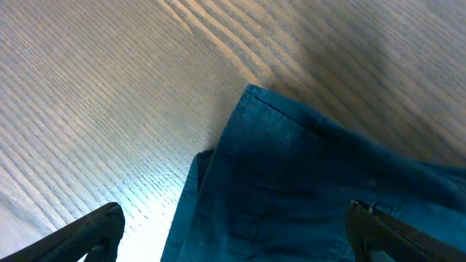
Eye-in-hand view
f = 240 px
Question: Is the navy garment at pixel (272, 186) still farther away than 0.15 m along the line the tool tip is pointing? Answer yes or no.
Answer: no

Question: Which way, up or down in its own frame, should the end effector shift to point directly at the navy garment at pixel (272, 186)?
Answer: down

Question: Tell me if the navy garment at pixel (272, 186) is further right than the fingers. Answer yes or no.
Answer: yes

